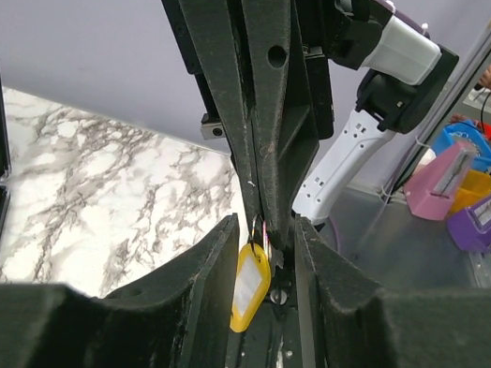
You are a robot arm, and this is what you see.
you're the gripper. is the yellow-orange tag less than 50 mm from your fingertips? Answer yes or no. Yes
